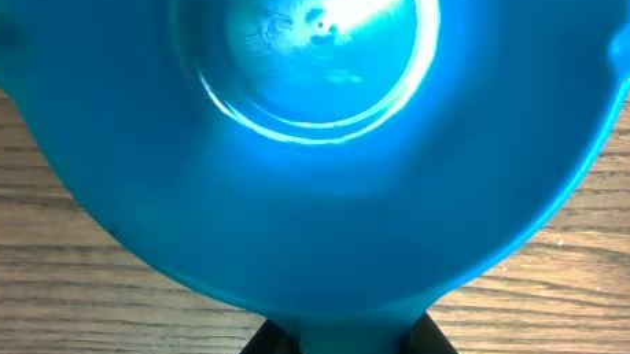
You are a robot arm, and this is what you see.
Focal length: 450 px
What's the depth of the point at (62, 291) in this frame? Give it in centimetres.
Estimated at 12.2 cm.
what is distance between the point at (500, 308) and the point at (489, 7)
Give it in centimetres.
Best guess: 9.3 cm.
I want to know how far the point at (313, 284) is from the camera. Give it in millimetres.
83 mm.
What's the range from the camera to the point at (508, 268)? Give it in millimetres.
About 134 mm from the camera.
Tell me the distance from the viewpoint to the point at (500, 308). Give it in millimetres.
About 139 mm.
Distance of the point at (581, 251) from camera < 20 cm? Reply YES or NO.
YES
